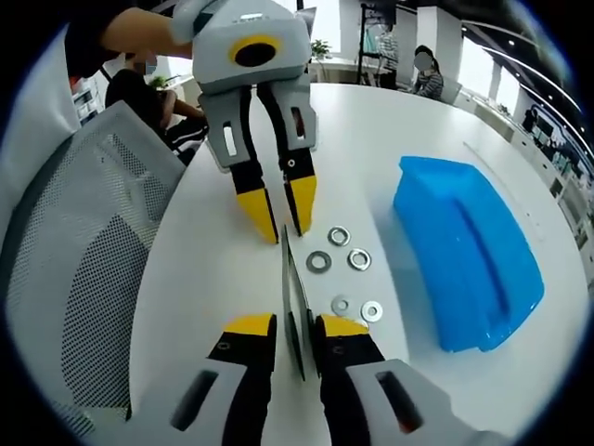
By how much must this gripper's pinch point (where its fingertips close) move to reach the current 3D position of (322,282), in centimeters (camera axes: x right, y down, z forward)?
(1.4, -2.2, 1.4)

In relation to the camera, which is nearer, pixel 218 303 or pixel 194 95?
pixel 218 303

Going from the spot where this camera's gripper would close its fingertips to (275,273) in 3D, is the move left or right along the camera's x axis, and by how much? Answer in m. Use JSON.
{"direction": "left", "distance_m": 0.021}

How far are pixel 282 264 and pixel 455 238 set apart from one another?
12.6 centimetres

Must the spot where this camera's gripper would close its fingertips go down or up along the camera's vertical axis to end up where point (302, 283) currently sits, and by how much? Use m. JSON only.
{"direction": "up", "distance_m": 0.021}

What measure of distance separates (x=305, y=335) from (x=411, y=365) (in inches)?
3.15

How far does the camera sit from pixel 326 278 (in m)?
0.141

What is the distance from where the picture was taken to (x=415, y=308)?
11.9 centimetres

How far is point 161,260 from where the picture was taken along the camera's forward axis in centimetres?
15.3

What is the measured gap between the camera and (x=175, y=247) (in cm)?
16.2

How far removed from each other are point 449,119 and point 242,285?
71.4cm

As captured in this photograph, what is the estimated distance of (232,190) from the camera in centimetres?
20.7

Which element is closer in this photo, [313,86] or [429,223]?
[429,223]

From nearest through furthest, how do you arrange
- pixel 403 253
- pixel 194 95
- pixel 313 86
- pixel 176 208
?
pixel 403 253
pixel 176 208
pixel 313 86
pixel 194 95

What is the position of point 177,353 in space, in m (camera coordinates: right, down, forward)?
(-0.089, 0.093, 0.102)

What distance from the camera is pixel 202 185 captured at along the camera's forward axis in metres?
0.218

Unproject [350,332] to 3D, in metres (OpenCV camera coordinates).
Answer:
(0.026, 0.052, 0.084)

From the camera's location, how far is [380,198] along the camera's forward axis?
7.54 inches

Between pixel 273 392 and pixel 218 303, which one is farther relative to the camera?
pixel 218 303

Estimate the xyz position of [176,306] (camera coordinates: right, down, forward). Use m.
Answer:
(-0.097, 0.063, 0.127)

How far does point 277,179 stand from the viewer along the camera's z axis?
0.214 meters

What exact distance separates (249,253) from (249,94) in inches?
5.06

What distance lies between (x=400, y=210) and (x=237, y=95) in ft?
0.560

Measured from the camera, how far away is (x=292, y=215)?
16.0cm

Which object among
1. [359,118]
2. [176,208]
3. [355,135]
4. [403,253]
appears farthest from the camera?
[359,118]

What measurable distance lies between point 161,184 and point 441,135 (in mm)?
541

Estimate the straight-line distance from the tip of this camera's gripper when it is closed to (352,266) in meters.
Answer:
0.054
